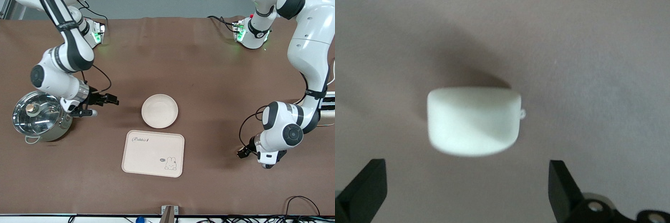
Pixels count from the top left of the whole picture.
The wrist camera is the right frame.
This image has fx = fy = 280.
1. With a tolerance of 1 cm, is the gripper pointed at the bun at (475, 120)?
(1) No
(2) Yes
(1)
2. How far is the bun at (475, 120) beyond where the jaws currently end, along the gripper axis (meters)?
0.013 m.
